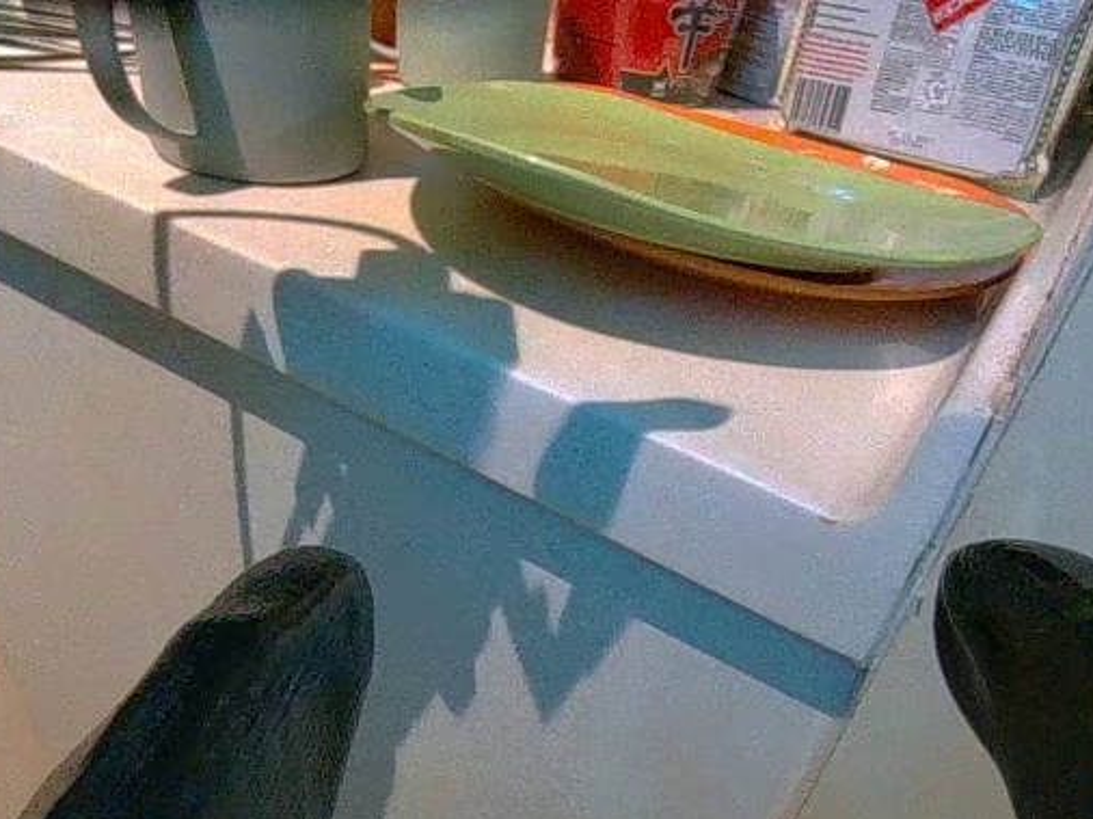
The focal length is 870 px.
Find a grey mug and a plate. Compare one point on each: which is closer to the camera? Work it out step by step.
Grey mug: pixel (255, 85), depth ≈ 28.2 cm
Plate: pixel (817, 195), depth ≈ 34.1 cm
Depths: 28.2 < 34.1
Closer to the camera: grey mug
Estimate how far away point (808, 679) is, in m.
0.21
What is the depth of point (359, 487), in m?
0.28
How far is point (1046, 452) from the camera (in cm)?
15.7
